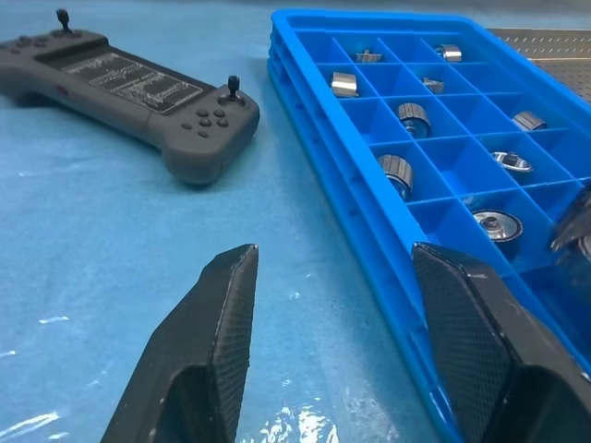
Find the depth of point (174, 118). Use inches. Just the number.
9.4

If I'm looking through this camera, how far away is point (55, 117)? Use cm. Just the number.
27.5

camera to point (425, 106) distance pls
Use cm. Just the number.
29.6

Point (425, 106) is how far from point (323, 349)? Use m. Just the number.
0.219

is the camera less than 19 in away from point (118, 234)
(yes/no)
Yes.

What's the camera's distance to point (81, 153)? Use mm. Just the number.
252

